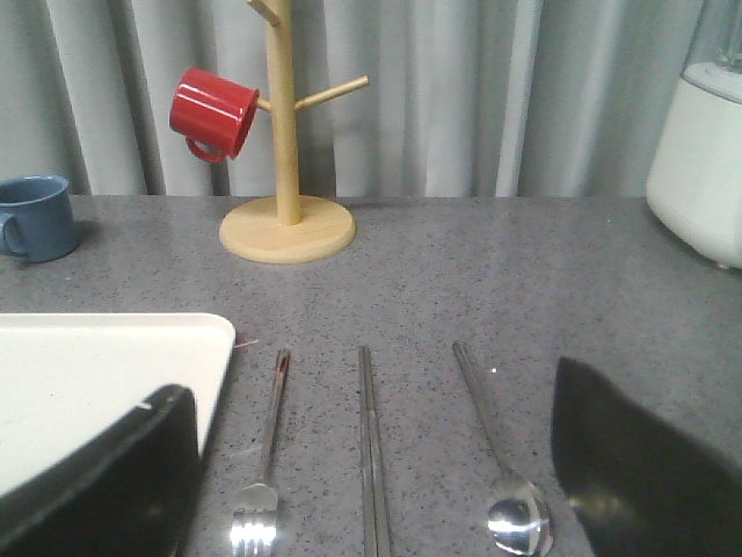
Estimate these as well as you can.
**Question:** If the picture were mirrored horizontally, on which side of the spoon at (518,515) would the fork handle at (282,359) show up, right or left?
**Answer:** right

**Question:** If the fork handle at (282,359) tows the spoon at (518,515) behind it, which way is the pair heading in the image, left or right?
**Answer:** left

